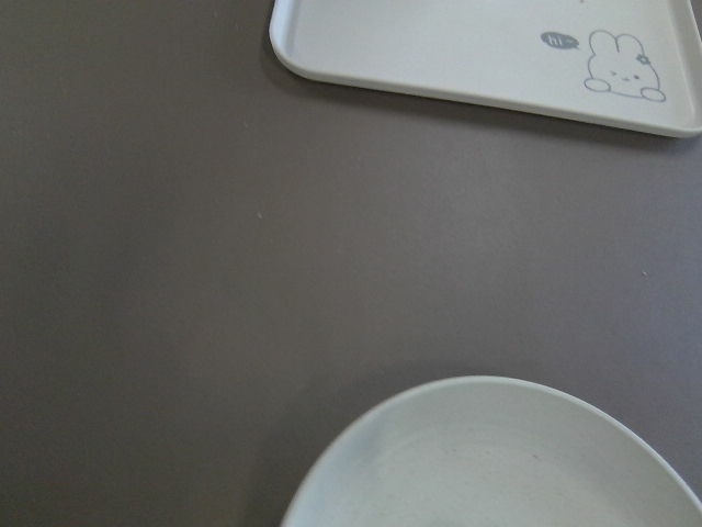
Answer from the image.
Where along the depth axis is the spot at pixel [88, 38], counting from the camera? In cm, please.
32.3 centimeters.
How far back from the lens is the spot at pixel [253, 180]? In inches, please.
11.5 inches.
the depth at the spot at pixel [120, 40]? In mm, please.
326 millimeters.
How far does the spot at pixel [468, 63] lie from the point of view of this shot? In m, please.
0.351 meters.
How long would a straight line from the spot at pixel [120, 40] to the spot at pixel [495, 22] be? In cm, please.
25.9 centimeters.
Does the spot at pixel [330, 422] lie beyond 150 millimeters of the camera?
Yes.
